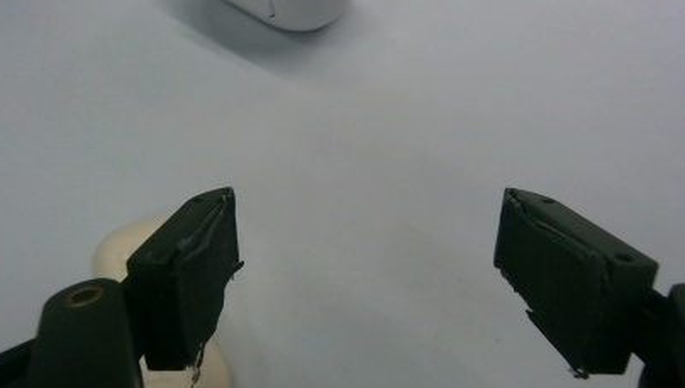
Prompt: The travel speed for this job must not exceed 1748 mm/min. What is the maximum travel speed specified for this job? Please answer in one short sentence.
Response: The maximum travel speed is 1748 mm/min.

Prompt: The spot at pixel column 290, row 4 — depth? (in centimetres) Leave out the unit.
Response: 21.6

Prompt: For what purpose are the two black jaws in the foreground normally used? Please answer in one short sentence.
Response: They are normally used to grasp and hold objects.

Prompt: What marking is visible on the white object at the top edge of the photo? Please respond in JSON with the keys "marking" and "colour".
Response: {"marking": "short thin line", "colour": "dark"}

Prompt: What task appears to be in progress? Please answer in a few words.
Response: Picking up or handling tabletop objects.

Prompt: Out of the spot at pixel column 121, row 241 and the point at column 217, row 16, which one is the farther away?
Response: point at column 217, row 16

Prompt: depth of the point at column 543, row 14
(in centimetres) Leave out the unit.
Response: 27.9

